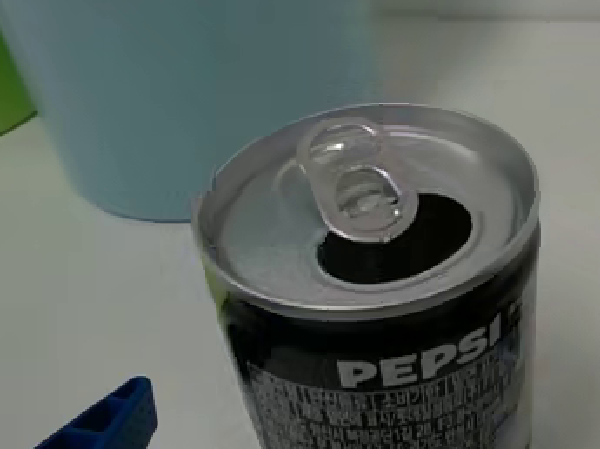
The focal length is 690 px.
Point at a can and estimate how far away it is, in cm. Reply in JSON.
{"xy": [376, 314], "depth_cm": 8.9}
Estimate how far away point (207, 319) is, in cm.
23.1
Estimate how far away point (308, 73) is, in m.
0.261
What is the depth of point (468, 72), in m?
0.365
